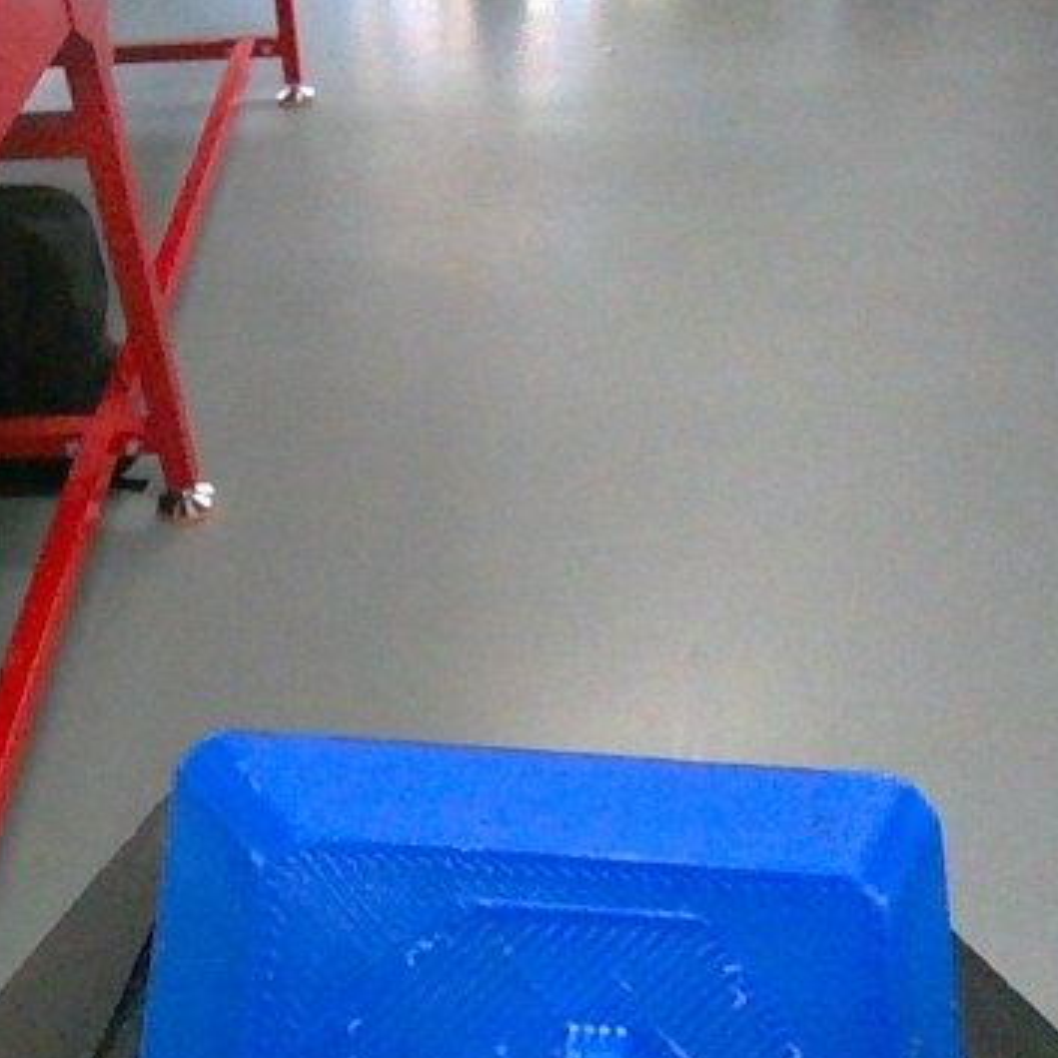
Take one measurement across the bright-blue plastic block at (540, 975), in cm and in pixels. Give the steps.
True size ≈ 4.5 cm
Edges: (151, 975), (954, 975)
Size in pixels = 954 - 151 = 803 px
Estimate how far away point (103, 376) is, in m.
1.695
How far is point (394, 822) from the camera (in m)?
0.063
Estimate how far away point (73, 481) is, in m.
1.540
